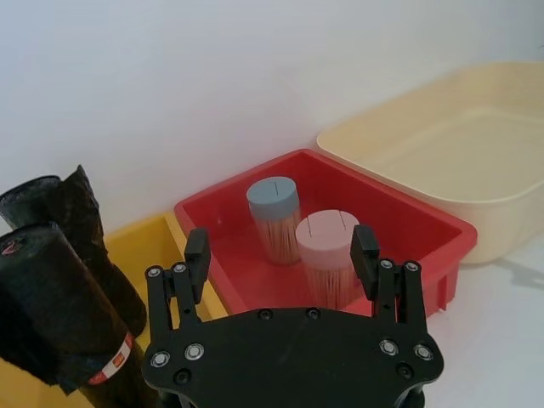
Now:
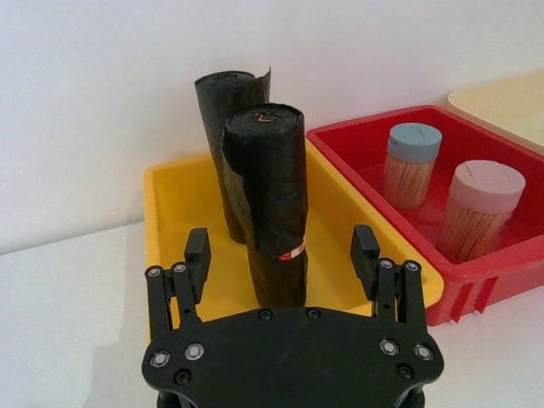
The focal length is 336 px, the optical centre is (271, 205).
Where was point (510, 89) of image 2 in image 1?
[382, 116]
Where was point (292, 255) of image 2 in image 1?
[108, 374]
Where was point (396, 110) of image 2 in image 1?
[270, 161]
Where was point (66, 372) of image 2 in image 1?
out of view
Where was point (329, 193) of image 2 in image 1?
hidden
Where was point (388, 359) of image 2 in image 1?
on the gripper
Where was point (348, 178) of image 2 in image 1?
hidden
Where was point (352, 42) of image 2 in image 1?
[198, 110]
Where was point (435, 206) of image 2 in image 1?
hidden
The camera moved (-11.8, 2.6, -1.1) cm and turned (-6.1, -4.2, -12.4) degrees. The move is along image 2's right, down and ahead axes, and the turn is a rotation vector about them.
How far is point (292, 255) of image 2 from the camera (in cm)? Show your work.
In image 1: (108, 374)
Lens distortion: small
Without the rotation = (108, 374) rotated by (6.1, 4.2, 12.4) degrees = (117, 294)
Shift in x = 117 − 292 = -175 px
Pixels from centre = 117 − 271 = -154 px
Depth = (focal length × move right − pixels from centre × move ahead) ÷ shift = (336 × (-11.8) − (-154) × (-1.1)) ÷ (-175) = (-3964.8 − 169.4) ÷ (-175) = -4134.2 ÷ (-175) = 23.6 cm
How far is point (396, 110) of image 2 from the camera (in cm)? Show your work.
In image 1: (270, 161)
Lens distortion: small
Without the rotation = (270, 161) rotated by (6.1, 4.2, 12.4) degrees = (308, 128)
Shift in x = 308 − 396 = -88 px
Pixels from centre = 308 − 271 = 37 px
Depth = (focal length × move right − pixels from centre × move ahead) ÷ shift = (336 × (-11.8) − 37 × (-1.1)) ÷ (-88) = (-3964.8 − (-40.7)) ÷ (-88) = -3924.1 ÷ (-88) = 44.6 cm
